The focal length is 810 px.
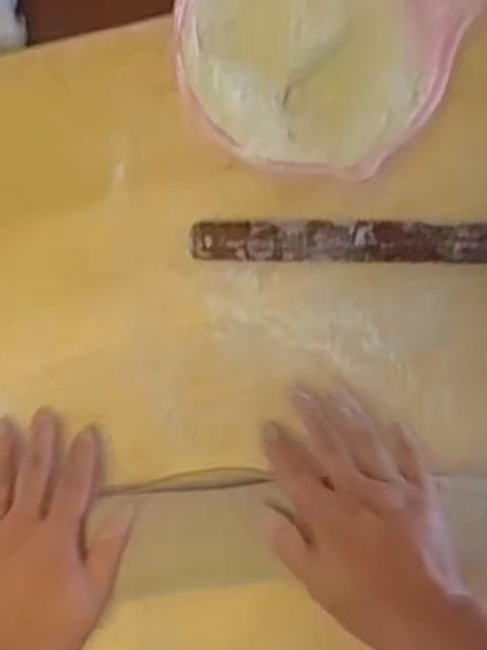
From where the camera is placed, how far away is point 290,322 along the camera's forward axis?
0.55 metres

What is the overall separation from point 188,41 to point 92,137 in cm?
10.3

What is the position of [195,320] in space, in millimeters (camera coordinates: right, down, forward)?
(-33, -2, 543)

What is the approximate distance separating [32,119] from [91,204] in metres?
0.07

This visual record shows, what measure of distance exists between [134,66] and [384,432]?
0.29 meters

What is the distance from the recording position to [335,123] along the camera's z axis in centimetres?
50.6

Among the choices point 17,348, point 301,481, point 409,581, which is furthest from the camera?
point 17,348

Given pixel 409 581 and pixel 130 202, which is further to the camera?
pixel 130 202

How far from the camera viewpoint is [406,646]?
0.43 m

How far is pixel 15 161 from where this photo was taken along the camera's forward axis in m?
0.54

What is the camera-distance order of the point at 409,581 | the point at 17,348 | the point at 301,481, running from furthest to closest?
the point at 17,348 → the point at 301,481 → the point at 409,581

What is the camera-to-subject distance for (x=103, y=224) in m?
0.55

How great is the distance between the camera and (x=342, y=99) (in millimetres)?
508

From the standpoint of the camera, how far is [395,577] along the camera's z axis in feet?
1.45

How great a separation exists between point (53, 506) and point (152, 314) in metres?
0.15

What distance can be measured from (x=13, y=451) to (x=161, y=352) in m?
0.12

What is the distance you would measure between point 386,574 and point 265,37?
32.0cm

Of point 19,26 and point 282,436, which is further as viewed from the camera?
point 19,26

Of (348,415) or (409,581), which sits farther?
(348,415)

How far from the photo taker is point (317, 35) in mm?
507

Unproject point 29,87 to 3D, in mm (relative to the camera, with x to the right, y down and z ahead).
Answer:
(-144, -155, 549)

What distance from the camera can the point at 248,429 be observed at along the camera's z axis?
52.9cm

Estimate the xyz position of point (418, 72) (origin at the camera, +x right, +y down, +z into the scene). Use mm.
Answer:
(99, -144, 503)
